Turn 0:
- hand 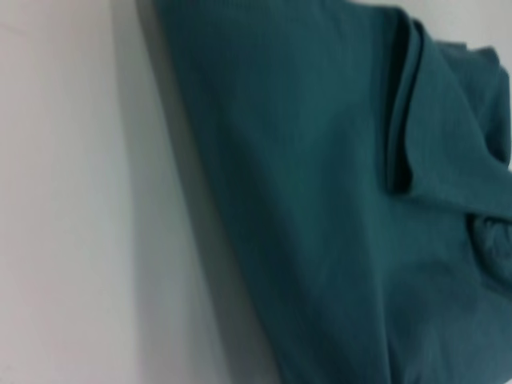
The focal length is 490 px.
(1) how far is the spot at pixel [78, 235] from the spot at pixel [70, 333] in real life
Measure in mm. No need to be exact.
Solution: 33 mm.
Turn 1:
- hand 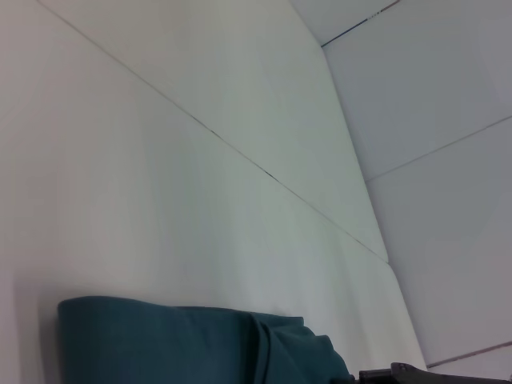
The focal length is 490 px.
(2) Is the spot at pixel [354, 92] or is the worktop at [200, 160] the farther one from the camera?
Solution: The spot at pixel [354, 92].
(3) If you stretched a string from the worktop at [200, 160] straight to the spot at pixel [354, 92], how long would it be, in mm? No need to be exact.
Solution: 735 mm.
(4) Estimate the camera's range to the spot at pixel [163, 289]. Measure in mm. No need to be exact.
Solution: 321 mm.
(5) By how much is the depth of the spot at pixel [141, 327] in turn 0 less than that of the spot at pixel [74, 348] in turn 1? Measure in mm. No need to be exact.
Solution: 55 mm.
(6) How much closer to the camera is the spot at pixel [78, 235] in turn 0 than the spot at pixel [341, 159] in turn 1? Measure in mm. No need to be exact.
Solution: 738 mm.
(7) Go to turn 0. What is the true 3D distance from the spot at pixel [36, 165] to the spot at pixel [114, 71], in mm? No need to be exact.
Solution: 49 mm.
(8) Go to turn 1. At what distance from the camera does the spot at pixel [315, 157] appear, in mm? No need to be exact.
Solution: 765 mm.
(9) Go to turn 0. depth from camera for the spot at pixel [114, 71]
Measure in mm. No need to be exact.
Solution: 188 mm.
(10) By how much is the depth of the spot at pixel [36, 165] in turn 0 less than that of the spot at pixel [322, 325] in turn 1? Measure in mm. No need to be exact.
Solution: 359 mm.
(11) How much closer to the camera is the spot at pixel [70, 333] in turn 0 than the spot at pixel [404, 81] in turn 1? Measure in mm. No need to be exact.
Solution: 859 mm.
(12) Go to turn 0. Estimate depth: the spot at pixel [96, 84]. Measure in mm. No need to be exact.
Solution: 182 mm.
